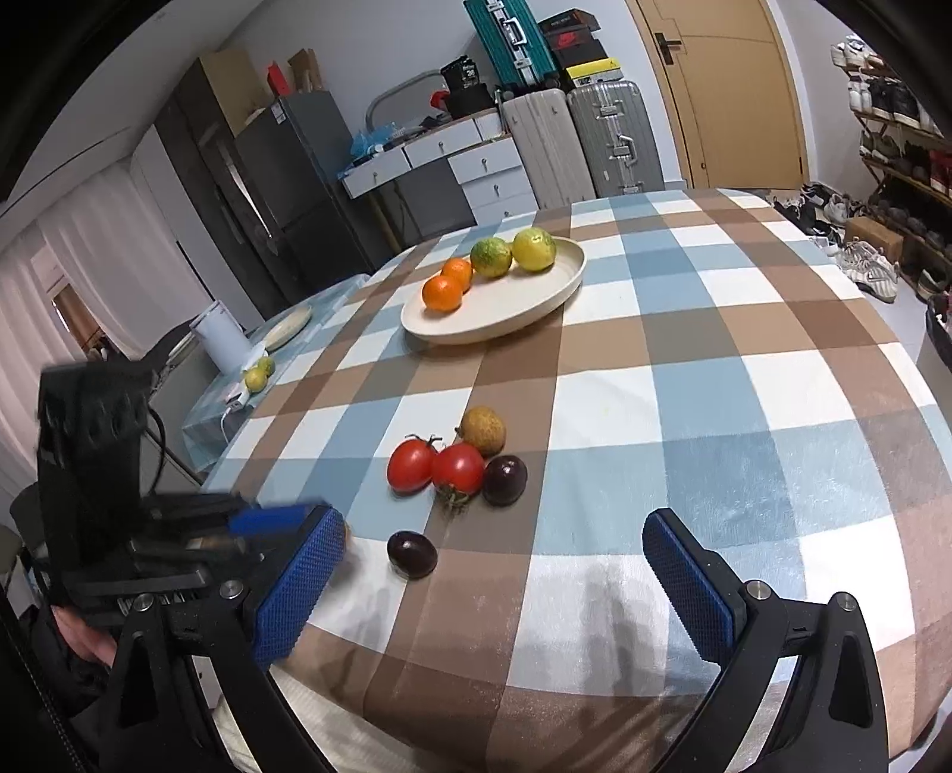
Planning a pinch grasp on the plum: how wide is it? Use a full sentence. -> The true width of the plum is 0.022 m.
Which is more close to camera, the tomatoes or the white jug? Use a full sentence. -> Of the tomatoes and the white jug, the one in front from the camera's view is the tomatoes.
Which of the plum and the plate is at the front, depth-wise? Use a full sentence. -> Comparing the plum with the plate, the nearer to the camera is the plum.
